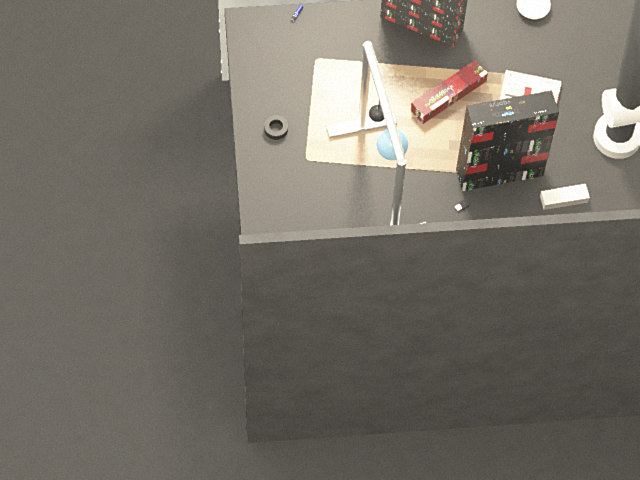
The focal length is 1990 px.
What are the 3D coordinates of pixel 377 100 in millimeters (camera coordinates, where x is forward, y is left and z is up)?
(4597, -133, 323)

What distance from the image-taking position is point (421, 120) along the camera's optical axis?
14.973 feet

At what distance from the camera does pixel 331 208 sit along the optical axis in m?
4.471

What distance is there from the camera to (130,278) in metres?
5.073

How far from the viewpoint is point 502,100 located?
427.0 centimetres

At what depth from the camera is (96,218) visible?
202.70 inches

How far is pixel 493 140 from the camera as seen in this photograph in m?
4.307

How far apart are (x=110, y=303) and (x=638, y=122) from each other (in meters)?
1.446

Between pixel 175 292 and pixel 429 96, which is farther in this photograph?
pixel 175 292

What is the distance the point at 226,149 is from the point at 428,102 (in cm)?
85.5

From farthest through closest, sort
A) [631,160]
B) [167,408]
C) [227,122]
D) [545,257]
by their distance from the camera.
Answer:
[227,122] > [167,408] > [631,160] > [545,257]

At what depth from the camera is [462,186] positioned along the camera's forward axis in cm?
447.9

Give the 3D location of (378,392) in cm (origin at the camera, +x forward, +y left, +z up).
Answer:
(465.2, -13.7, -35.7)

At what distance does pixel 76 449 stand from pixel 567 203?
4.446 feet

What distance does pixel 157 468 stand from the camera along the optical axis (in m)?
4.846

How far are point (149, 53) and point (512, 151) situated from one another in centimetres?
137.2

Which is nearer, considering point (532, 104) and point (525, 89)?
point (532, 104)
